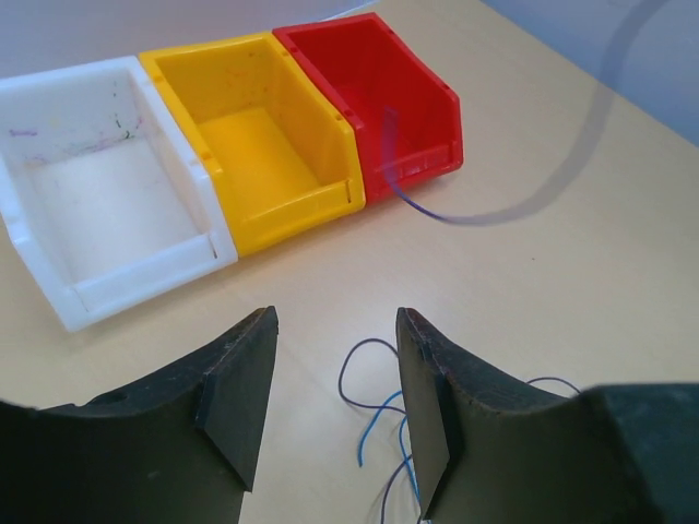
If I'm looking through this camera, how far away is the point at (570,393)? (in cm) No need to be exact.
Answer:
35 cm
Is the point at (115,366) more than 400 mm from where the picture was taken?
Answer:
No
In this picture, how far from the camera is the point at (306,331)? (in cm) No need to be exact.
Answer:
34 cm
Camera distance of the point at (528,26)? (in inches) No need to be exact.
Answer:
26 in
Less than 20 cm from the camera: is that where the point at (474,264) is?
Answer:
No
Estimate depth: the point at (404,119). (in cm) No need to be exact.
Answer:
45 cm
